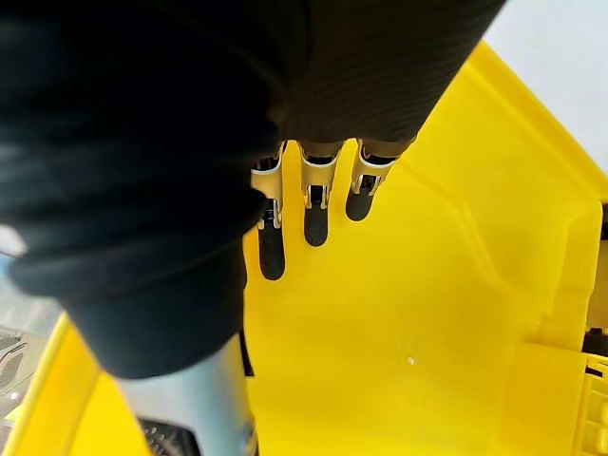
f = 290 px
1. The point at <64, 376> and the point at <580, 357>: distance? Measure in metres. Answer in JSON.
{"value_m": 0.322}
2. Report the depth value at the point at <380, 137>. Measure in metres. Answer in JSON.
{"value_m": 0.082}
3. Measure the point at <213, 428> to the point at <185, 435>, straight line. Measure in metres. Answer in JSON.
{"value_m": 0.006}
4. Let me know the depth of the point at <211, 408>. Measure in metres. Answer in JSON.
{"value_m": 0.060}
